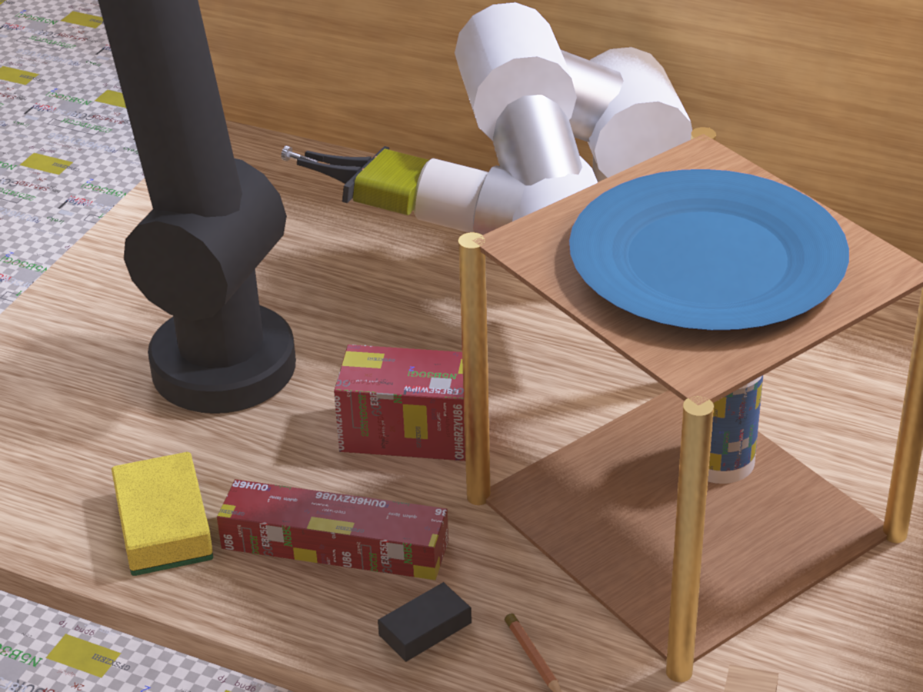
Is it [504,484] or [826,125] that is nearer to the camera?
[504,484]

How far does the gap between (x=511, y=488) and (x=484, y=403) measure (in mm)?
115

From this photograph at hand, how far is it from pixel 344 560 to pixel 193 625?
13.9 centimetres

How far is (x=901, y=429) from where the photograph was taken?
1513mm

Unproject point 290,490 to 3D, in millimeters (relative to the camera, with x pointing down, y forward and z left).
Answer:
(126, 1597, 149)

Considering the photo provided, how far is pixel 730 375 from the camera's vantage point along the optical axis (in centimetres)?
132.6

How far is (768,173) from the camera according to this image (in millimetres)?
1534

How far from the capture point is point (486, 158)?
2.033m

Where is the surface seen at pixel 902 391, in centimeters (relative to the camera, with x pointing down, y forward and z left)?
(4.4, 174.2, -42.0)

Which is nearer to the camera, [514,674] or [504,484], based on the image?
[514,674]

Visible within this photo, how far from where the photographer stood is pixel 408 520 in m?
1.563

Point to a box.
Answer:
(401,403)

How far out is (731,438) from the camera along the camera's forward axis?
1.607 metres

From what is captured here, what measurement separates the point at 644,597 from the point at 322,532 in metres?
0.277

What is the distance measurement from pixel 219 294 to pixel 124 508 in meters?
0.210

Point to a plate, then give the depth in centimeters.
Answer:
[709, 249], 144.3 centimeters

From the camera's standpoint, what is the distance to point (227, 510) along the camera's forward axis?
157.8 cm

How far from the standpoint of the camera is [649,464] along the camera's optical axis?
1663 mm

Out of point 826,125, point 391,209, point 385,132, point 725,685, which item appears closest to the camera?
point 725,685
